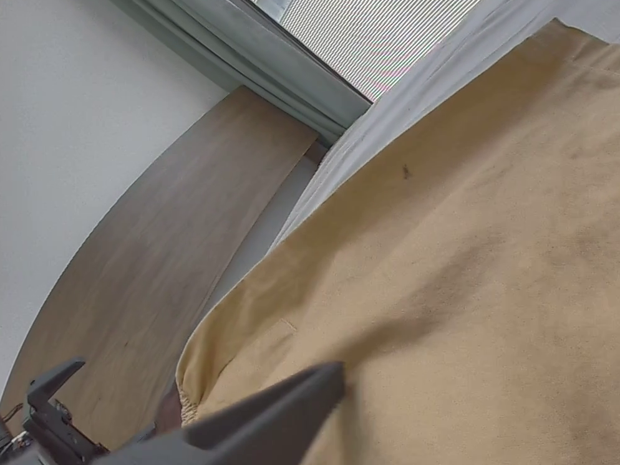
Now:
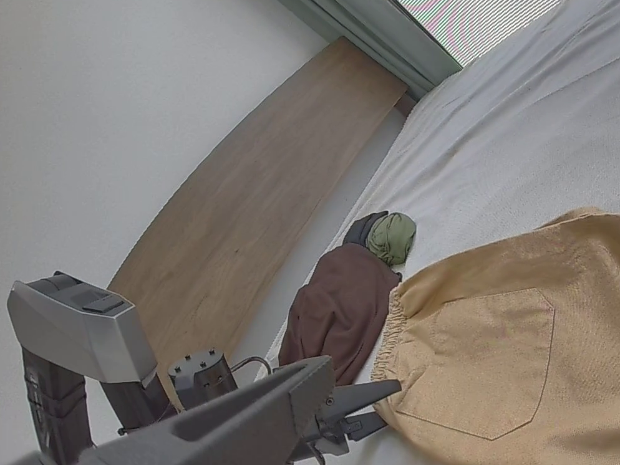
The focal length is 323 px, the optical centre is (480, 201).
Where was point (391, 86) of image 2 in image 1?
[298, 136]
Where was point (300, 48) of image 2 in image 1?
[197, 102]
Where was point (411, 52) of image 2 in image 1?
[316, 95]
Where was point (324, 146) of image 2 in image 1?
[220, 212]
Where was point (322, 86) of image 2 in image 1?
[219, 142]
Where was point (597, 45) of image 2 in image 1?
[490, 37]
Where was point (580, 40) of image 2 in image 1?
[474, 40]
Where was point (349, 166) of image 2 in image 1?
[250, 231]
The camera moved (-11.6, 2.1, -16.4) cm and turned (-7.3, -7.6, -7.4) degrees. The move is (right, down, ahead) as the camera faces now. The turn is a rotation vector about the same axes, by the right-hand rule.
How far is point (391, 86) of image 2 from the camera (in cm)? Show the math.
In image 1: (298, 136)
Lens distortion: too large to triangulate
Estimated depth ≈ 136.6 cm
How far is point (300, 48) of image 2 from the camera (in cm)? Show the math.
In image 1: (197, 102)
Lens distortion: too large to triangulate
Estimated depth ≈ 119.7 cm
